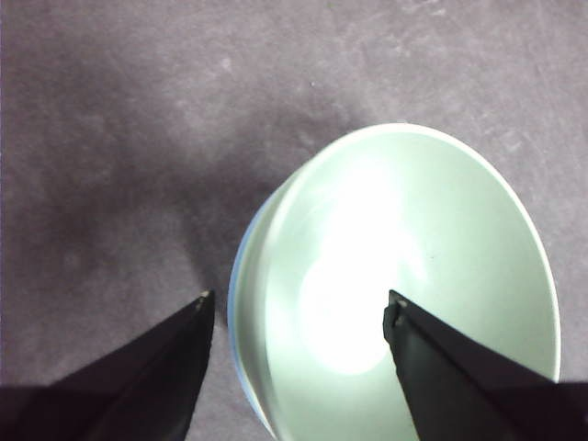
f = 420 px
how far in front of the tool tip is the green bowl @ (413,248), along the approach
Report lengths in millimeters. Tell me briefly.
About 86 millimetres.
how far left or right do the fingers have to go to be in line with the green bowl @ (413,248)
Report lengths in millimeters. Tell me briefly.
From here, 59 millimetres right.
